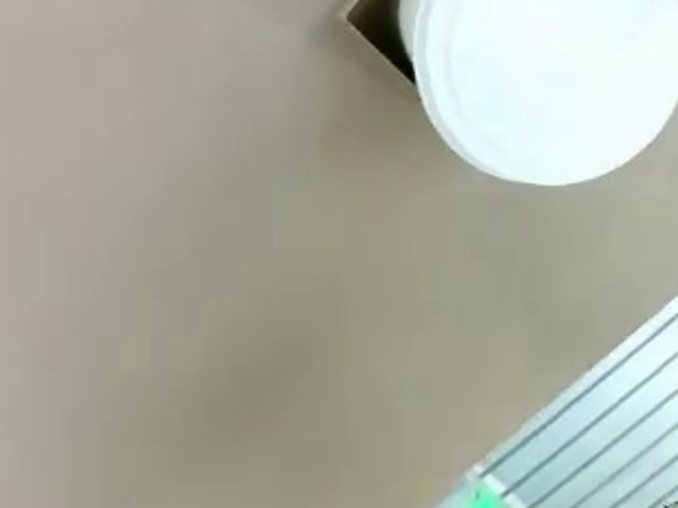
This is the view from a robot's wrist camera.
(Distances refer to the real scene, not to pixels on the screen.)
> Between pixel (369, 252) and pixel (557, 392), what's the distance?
As the crow flies, pixel (369, 252) to pixel (557, 392) is 14.6 centimeters.
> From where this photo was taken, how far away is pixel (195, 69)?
Relative to the camera, pixel (195, 69) sits at a depth of 40.0 centimeters.
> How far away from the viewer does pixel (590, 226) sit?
From where the picture was taken, pixel (590, 226) is about 43.4 centimeters away.
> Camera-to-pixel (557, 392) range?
From the viewpoint of this photo, pixel (557, 392) is 46.7 centimeters away.
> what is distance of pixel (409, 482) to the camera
Measured from the camera, pixel (409, 482) is 48.2 centimeters away.
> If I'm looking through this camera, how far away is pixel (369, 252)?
Pixel (369, 252) appears at a camera distance of 43.5 centimeters.
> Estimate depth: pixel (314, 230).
The picture puts pixel (314, 230) at a depth of 42.9 centimeters.
